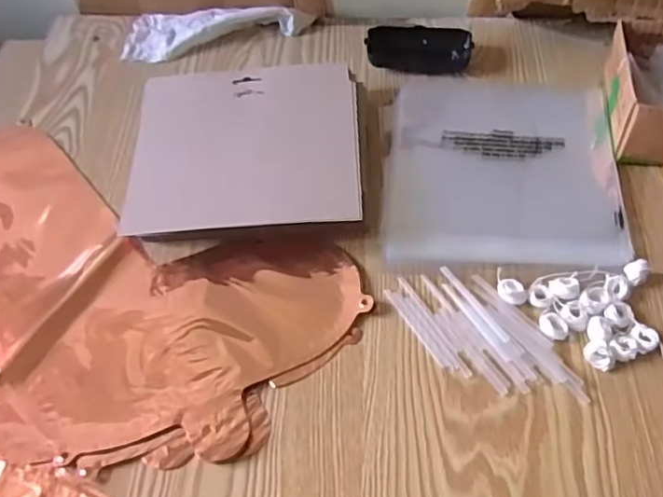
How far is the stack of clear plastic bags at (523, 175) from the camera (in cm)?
56.5
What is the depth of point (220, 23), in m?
0.676
